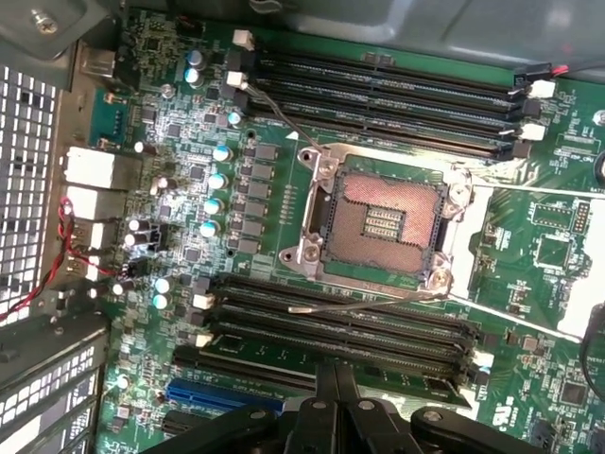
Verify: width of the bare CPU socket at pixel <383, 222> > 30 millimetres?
Yes

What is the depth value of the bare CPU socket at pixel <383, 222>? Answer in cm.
Approximately 20 centimetres

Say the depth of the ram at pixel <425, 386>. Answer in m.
Approximately 0.19 metres

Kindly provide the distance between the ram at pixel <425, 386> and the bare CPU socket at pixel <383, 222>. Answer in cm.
Approximately 9 centimetres

